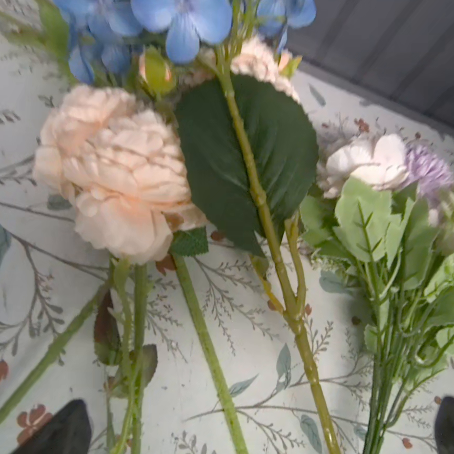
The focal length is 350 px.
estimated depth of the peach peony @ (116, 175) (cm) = 16
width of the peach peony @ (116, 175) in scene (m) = 0.06
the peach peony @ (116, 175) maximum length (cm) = 10
